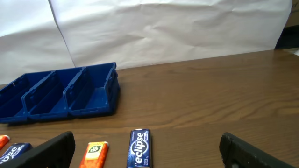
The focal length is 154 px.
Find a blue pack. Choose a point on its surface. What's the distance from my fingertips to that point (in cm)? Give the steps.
Where the fingertips would meet: at (148, 132), depth: about 9.9 cm
Blue pack: at (139, 148), depth: about 26.6 cm
Forward = object depth - fingertip depth = 26.6 - 9.9 = 16.7 cm
Right of the fingertips: about -1.6 cm
Down from the fingertips: about 7.9 cm
Distance = sqrt(forward^2 + right^2 + down^2) = sqrt(16.7^2 + (-1.6)^2 + 7.9^2) = 18.5 cm
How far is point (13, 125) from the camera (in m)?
0.40
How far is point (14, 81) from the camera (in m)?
0.44
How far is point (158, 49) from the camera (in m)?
0.59
